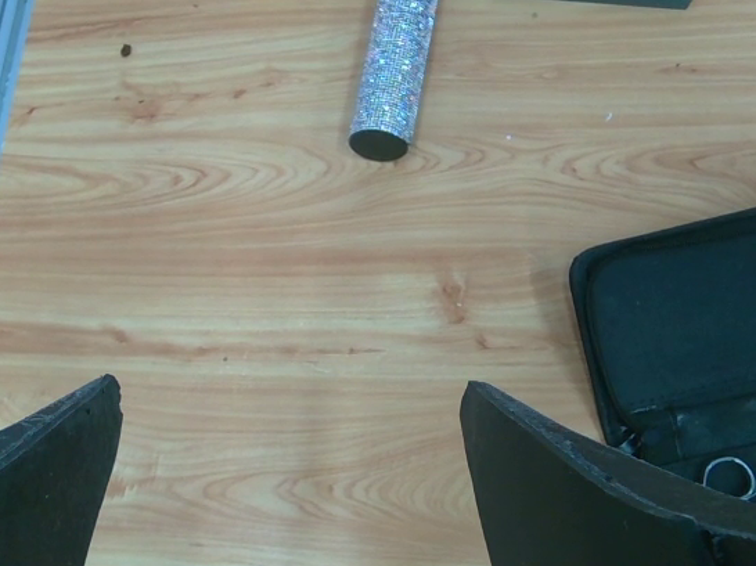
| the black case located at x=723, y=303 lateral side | right |
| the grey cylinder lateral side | right |
